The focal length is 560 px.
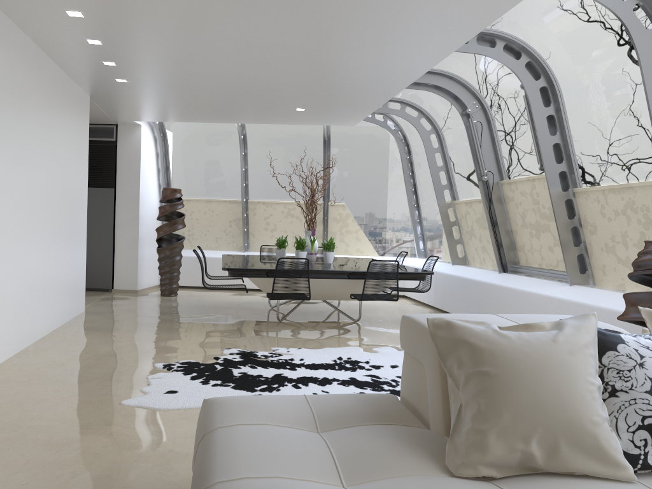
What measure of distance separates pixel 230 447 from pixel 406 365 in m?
0.99

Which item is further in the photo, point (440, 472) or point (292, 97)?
point (292, 97)

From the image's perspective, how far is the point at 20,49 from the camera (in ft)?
16.4

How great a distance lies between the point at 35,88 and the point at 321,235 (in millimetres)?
6233

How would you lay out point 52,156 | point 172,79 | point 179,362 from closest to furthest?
1. point 179,362
2. point 52,156
3. point 172,79

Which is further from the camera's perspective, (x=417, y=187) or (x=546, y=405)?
(x=417, y=187)

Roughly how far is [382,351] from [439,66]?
3.53 m

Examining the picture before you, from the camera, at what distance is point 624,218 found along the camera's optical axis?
17.1 ft

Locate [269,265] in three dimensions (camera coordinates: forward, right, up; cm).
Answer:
(694, -69, -25)

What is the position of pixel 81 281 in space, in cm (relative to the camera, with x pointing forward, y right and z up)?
(747, -323, -48)

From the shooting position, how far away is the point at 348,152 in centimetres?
1045

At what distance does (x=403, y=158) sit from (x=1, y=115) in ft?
22.7

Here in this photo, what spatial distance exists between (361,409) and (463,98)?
5673 mm

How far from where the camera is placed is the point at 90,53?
5.64 meters

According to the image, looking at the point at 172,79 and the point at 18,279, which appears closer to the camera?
the point at 18,279

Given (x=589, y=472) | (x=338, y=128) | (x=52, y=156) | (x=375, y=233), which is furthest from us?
(x=375, y=233)

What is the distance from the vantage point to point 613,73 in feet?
16.3

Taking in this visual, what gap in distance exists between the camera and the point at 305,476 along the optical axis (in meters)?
1.73

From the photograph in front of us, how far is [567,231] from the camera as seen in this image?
5.88m

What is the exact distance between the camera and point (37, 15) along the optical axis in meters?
4.65

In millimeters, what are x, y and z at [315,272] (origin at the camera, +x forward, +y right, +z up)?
(6413, -119, -315)

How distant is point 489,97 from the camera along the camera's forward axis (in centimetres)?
700

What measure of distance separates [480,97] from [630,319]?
4239mm
